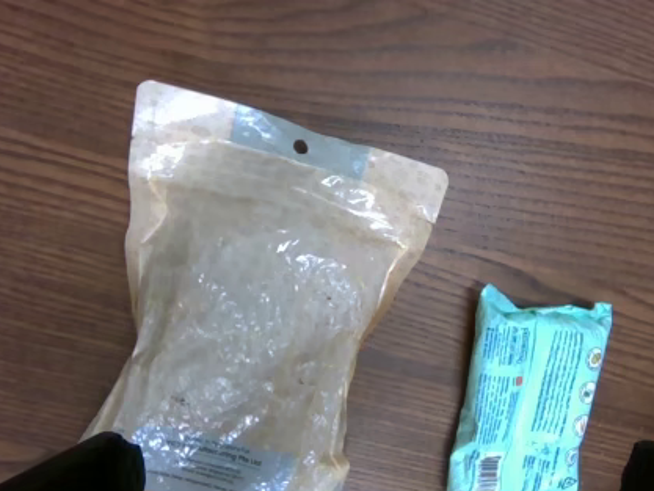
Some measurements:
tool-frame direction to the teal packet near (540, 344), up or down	down
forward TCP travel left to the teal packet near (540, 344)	16.2 centimeters
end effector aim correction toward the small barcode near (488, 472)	right by 6.4 centimeters / down by 15.1 centimeters
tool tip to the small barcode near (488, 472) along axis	14.1 centimeters
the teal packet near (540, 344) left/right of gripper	right
